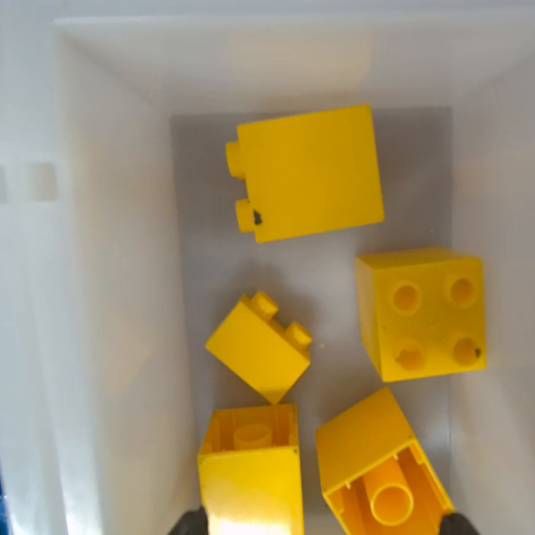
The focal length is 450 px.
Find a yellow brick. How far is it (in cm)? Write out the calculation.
Pixel: (260, 349)
Edge pixels: (228, 315), (300, 375)
Apparent size = sqrt((300 - 228)**2 + (375 - 315)**2) = 94 px
Real size ~ 3.1 cm
Depth = focal length * real size / apparent size = 450 * 3.1 / 94 = 14.8 cm
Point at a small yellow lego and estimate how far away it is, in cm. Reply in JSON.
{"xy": [384, 493], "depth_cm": 13.8}
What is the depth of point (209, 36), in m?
0.09
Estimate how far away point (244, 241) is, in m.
0.16
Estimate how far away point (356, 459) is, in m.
0.14
